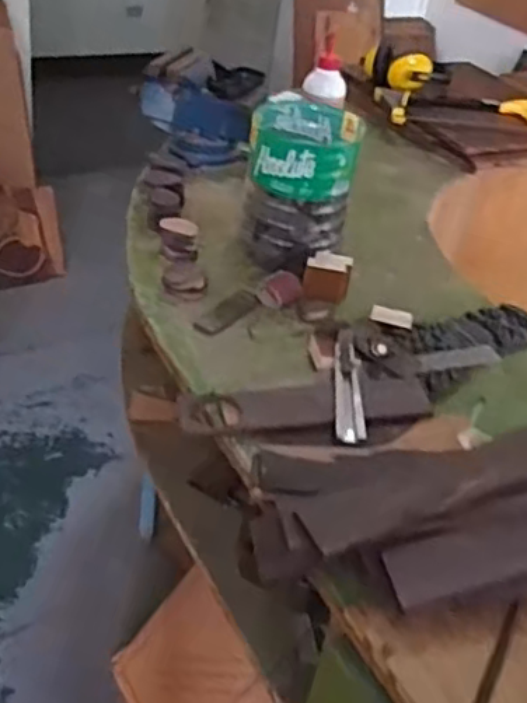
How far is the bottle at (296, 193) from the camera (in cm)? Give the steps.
Edge pixels: (306, 97), (268, 271)
True span parallel to the image plane ≈ 23.8 cm
Span in the image = √((306 − 268)² + (271 − 97)²) = 178 px
Focal length ≈ 790 px
Depth = focal length × true span / span in the image = 790 × 23.8 / 178 = 105.6 cm
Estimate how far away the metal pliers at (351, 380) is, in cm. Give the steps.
Edge pixels: (349, 329), (351, 445)
True span parallel to the image plane ≈ 12.5 cm
Span in the image = √((351 − 349)² + (445 − 329)²) = 116 px
Depth = focal length × true span / span in the image = 790 × 12.5 / 116 = 85.1 cm
